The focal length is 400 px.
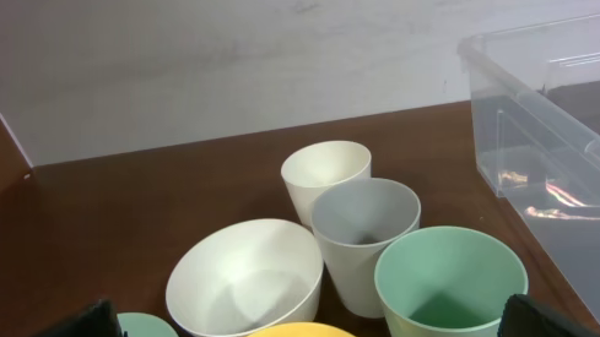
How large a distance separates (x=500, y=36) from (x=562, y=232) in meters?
0.210

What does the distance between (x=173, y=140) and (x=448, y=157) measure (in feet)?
1.425

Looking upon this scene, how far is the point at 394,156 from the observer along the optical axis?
48.9 cm

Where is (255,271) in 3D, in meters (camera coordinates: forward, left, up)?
(0.358, 0.039, -0.093)

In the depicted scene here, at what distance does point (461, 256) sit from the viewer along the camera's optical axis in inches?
9.49

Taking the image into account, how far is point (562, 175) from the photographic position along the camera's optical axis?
0.792ft

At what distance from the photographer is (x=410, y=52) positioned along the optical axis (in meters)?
0.564

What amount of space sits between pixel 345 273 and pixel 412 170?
22.3 centimetres

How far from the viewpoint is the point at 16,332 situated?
358 mm

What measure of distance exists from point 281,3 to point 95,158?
41.2 centimetres

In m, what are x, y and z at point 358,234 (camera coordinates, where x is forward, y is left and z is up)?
(0.322, -0.048, -0.054)

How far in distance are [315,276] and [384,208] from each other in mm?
76

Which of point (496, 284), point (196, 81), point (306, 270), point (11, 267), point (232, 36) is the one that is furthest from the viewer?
point (196, 81)

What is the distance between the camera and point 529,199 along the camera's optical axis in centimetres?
31.2

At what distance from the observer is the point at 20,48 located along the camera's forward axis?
24.27 inches

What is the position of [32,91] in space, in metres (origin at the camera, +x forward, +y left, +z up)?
(0.648, 0.424, 0.123)

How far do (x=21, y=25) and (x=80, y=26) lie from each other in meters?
0.090

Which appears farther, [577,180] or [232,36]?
[232,36]

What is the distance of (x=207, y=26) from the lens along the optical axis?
57.4cm

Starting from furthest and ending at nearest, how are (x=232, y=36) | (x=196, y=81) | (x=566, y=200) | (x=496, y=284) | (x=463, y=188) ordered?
(x=196, y=81)
(x=232, y=36)
(x=463, y=188)
(x=566, y=200)
(x=496, y=284)

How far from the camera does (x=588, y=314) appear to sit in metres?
0.254

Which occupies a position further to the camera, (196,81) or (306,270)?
(196,81)

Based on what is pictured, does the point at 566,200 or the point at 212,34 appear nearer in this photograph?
the point at 566,200
